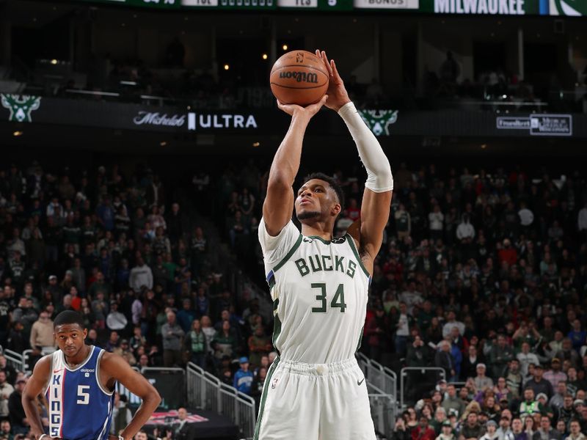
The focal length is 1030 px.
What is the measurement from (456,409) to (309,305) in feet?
40.2

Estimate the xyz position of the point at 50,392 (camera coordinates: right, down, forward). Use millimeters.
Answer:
(-1675, 1190, 7082)

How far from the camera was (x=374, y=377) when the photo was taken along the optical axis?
19203mm

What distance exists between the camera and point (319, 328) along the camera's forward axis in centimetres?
534

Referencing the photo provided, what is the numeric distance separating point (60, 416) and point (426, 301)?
46.3ft

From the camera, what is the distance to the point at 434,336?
1980 centimetres

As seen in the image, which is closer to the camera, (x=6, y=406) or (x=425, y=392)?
(x=6, y=406)

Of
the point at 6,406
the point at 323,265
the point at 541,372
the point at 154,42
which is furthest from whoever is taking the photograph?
the point at 154,42

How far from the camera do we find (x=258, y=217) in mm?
24641

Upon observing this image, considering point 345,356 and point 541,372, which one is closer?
point 345,356

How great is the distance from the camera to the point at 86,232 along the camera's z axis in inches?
843

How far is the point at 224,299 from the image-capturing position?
67.9 feet

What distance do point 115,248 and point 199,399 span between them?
4379 mm

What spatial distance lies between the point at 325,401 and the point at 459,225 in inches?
745

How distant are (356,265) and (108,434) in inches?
100

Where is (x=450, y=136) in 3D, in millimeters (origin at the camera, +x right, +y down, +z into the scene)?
(3866, -2064, 25266)

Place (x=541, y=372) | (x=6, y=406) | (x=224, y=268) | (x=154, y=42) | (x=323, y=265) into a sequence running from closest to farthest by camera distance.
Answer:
(x=323, y=265), (x=6, y=406), (x=541, y=372), (x=224, y=268), (x=154, y=42)

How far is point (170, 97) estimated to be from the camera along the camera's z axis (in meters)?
24.2

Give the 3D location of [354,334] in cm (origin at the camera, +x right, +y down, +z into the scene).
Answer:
(32, 61, 546)

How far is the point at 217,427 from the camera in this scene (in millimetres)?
17094

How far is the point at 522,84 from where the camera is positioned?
26.3 meters

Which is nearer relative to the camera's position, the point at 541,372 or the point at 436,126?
the point at 541,372

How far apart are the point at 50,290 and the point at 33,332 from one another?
1.62 metres
